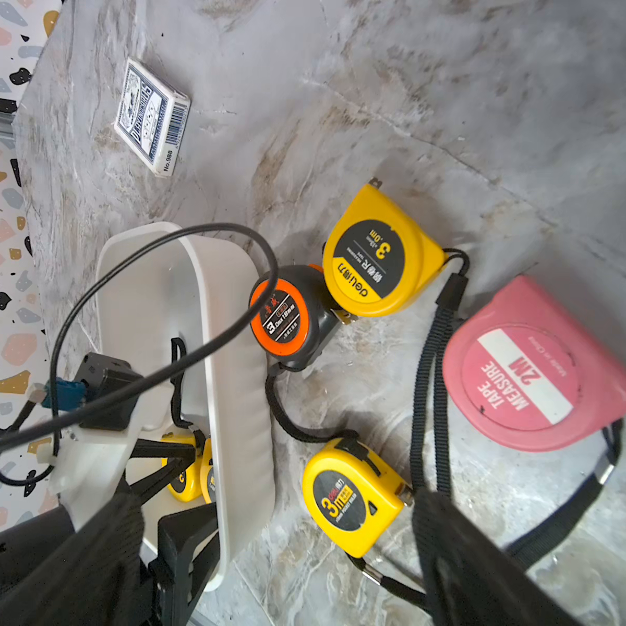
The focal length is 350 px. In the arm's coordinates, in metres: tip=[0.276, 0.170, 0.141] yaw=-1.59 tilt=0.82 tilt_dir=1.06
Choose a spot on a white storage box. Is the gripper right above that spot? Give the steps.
White storage box: pixel (236, 352)
Going straight down, the gripper lands at: (442, 395)
Gap right in the picture ≈ -0.115 m
Gap up in the picture ≈ 0.011 m
Picture right, in the arm's axes = (cos(yaw), sin(yaw)) = (cos(-1.59), sin(-1.59)) = (-0.019, -1.000)
Picture up, in the arm's axes = (-sin(yaw), cos(yaw)) = (1.000, -0.019)
Move = gap right × picture right + gap up × picture up = -0.115 × (-0.019, -1.000) + 0.011 × (1.000, -0.019) = (0.013, 0.115) m
Target = tip + move = (0.276, 0.170) + (0.013, 0.115) = (0.289, 0.285) m
Length of the move = √(0.013² + 0.115²) = 0.116 m
Lined up (within 0.02 m)? 0.116 ≥ 0.02, so no
